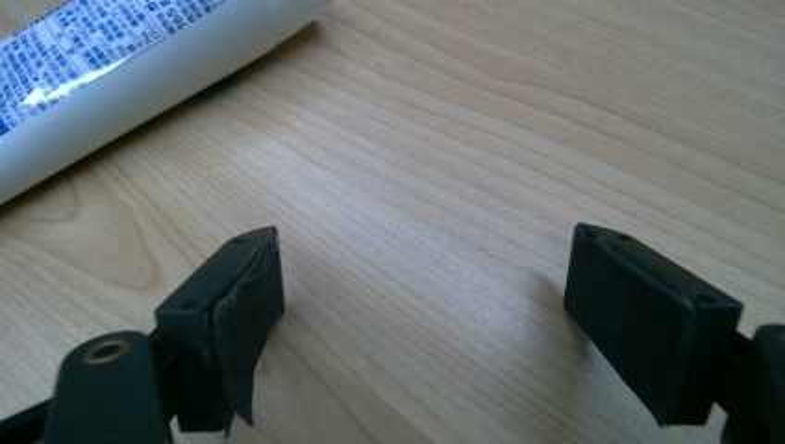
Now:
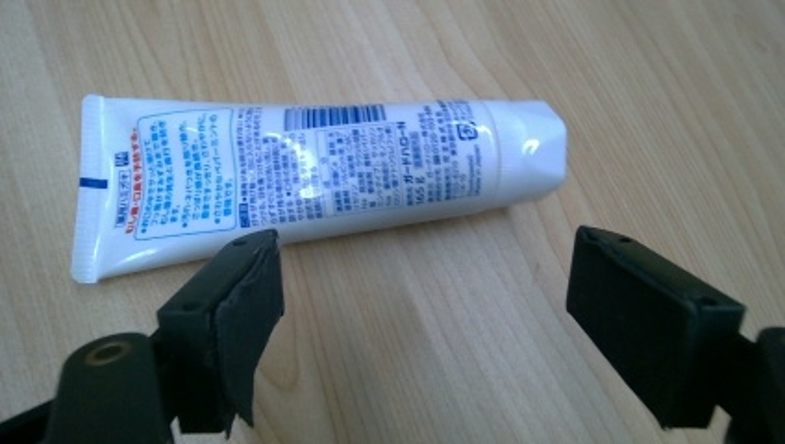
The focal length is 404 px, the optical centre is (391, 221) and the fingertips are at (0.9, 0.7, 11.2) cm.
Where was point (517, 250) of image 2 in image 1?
[353, 65]
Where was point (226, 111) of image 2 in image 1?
out of view
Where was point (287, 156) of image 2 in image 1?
[23, 52]
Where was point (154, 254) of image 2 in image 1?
out of view
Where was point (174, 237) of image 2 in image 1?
out of view
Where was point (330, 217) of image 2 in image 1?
[96, 80]
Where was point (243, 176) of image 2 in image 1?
out of view
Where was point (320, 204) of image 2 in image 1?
[73, 71]
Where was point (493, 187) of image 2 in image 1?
out of view
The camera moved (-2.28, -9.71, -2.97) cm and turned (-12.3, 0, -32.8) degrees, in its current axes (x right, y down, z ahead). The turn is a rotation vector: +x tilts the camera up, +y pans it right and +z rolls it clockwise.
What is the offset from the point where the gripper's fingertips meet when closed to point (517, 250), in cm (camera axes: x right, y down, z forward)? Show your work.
Match in image 1: (353, 65)
Lens distortion: small
Corrected for the turn = (353, 65) rotated by (12.3, 0, 32.8) degrees = (476, -36)
Disparity in y = -36 - 250 = -286 px
Pixels from centre = -36 - 221 = -257 px
Depth = (focal length * move down - pixels from centre * move ahead) / disparity = (404 * (-9.71) - (-257) * (-2.97)) / (-286) = (-3922.84 - 763.29) / (-286) = -4686.13 / (-286) = 16.4 cm
Right of the camera = (x - centre x) * depth / focal length = (517 - 391) * 16.4 / 404 = 5.1 cm
Down from the camera = (y - centre y) * depth / focal length = (250 - 221) * 16.4 / 404 = 1.2 cm
From the fingertips = (right, down, depth) - fingertips = (5.1, 1.2, 16.4) - (0.9, 0.7, 11.2) = (4.2, 0.5, 5.2) cm
Between the fingers? no
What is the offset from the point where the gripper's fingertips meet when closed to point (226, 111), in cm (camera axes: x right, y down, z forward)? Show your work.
Match in image 1: out of view, so can't triangulate
Estimated depth ~ 12.7 cm
Right of the camera = (x - centre x) * depth / focal length = (226 - 391) * 12.7 / 404 = -5.2 cm
Down from the camera = (y - centre y) * depth / focal length = (111 - 221) * 12.7 / 404 = -3.5 cm
From the fingertips = (right, down, depth) - fingertips = (-5.2, -3.5, 12.7) - (0.9, 0.7, 11.2) = (-6.1, -4.2, 1.5) cm
Between the fingers? no
